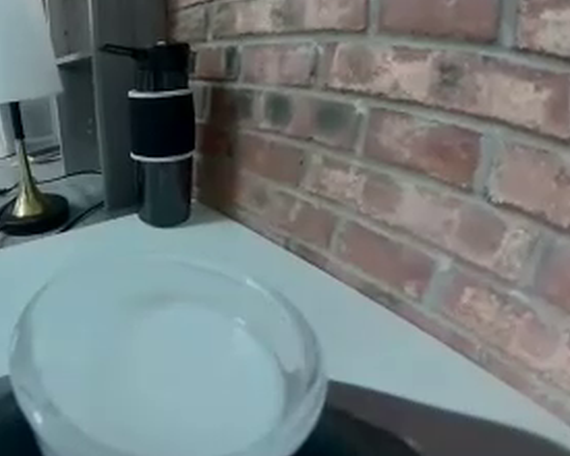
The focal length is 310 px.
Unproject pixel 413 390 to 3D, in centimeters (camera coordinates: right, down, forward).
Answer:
(11.7, 13.4, 26.7)

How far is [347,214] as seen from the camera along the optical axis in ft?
1.185

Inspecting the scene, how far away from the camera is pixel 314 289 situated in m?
0.365

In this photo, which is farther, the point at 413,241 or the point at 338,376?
the point at 413,241

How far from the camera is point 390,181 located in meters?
0.322

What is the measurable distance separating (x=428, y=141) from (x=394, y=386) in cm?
20.8

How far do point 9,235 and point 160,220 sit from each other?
24.8 cm

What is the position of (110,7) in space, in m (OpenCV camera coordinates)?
(-0.231, -0.340, 0.359)

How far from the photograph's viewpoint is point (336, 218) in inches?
14.60

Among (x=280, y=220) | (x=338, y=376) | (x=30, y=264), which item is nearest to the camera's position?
(x=338, y=376)

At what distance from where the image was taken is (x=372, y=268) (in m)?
0.358

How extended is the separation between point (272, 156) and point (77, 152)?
50.8 centimetres

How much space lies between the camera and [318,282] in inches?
14.82

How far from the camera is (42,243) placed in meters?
0.330

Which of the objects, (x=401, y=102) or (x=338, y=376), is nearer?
(x=338, y=376)

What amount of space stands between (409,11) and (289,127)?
17.6cm

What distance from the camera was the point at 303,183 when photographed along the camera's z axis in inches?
15.21
